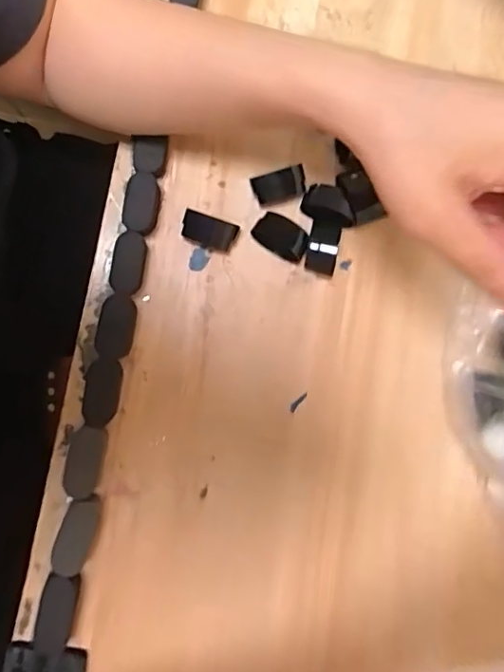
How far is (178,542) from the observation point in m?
0.324

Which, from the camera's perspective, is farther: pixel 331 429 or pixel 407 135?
pixel 331 429

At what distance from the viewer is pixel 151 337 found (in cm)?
32.7

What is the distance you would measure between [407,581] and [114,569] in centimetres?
15.7

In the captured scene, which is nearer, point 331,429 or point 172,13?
point 172,13

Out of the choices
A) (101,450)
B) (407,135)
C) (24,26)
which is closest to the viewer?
(407,135)

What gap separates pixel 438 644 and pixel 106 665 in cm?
17.3

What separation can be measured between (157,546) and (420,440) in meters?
0.159

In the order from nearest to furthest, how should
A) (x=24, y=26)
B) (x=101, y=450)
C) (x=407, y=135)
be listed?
1. (x=407, y=135)
2. (x=24, y=26)
3. (x=101, y=450)

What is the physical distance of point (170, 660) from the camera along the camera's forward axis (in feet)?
1.047

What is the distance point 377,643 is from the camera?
0.326m

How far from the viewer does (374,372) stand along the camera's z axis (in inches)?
13.40

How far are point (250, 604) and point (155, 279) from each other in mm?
183

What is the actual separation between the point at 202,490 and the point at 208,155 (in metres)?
0.202

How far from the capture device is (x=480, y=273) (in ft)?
0.726

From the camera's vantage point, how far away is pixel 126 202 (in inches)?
12.31

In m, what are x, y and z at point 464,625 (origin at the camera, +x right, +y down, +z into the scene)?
(0.106, 0.142, 0.319)

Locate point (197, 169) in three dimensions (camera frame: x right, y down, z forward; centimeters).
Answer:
(-3.5, -10.7, 33.1)

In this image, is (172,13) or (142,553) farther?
(142,553)

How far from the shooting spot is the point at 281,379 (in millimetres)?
336

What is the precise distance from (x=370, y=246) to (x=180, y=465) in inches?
6.88

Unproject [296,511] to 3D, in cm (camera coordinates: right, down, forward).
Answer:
(2.3, 9.4, 32.8)

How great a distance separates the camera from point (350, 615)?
323 mm
